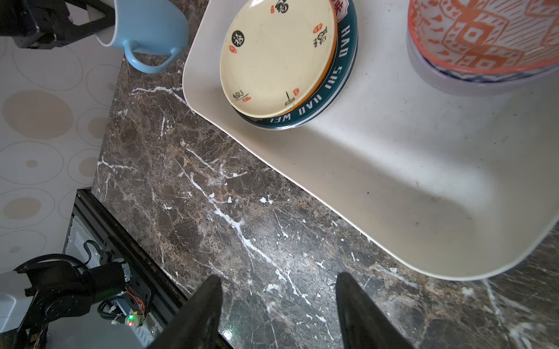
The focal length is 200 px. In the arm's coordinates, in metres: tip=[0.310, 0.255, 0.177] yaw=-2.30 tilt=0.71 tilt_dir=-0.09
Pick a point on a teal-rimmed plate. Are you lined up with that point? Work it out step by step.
Teal-rimmed plate: pixel (342, 71)
Spot straight below the gripper: (338, 227)
Gap right in the image ≈ 0.016 m
Gap up in the image ≈ 0.162 m
Image right, in the arm's axes = (cos(yaw), sin(yaw)) = (cos(-2.30), sin(-2.30)) = (-0.666, -0.746)
Image up, in the arm's axes = (-sin(yaw), cos(yaw)) = (0.746, -0.666)
Move = gap right × image right + gap up × image up = 0.016 × (-0.666, -0.746) + 0.162 × (0.746, -0.666) = (0.110, -0.120) m
Goal = tip + move = (0.310, 0.255) + (0.110, -0.120) = (0.420, 0.135) m
Distance to move = √(0.110² + (-0.120)²) = 0.163 m
Lined up (within 0.02 m)? 0.163 ≥ 0.02, so no
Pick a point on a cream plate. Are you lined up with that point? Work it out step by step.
Cream plate: pixel (278, 57)
Spot straight below the gripper: (338, 227)
Gap right in the image ≈ -0.058 m
Gap up in the image ≈ 0.197 m
Image right, in the arm's axes = (cos(yaw), sin(yaw)) = (cos(-2.30), sin(-2.30)) = (-0.666, -0.746)
Image up, in the arm's axes = (-sin(yaw), cos(yaw)) = (0.746, -0.666)
Move = gap right × image right + gap up × image up = -0.058 × (-0.666, -0.746) + 0.197 × (0.746, -0.666) = (0.186, -0.088) m
Goal = tip + move = (0.310, 0.255) + (0.186, -0.088) = (0.496, 0.167) m
Distance to move = √(0.186² + (-0.088)²) = 0.206 m
Lined up (within 0.02 m)? 0.206 ≥ 0.02, so no
